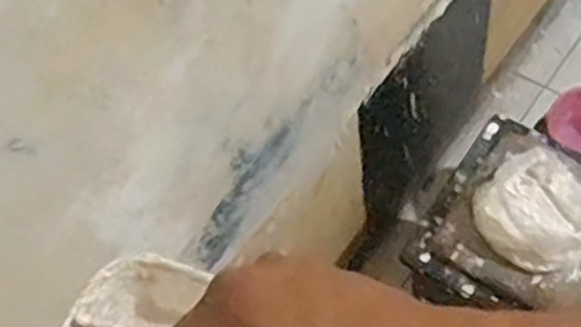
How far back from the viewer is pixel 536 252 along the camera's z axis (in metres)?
0.974

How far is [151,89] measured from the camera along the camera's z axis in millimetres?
675

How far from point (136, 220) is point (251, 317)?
48.2cm

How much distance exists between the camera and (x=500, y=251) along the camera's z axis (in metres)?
1.003

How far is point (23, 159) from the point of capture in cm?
59.9

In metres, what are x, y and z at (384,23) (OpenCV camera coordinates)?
(0.123, -0.179, 1.003)

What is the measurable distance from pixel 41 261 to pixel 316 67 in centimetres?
38.5

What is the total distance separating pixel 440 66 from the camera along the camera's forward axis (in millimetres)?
1561

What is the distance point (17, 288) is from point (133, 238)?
0.119 m

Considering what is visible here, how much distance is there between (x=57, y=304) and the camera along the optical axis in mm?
713

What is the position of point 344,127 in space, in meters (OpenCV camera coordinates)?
(0.075, -0.049, 1.059)

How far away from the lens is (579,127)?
1.199 metres

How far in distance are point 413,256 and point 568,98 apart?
387mm

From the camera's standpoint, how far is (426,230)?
107.6 cm

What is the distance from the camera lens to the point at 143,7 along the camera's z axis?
62.0cm

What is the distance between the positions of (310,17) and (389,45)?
0.790 feet

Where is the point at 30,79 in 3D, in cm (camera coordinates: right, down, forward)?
(-17.5, -5.6, 55.7)

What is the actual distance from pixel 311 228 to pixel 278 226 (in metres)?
0.098
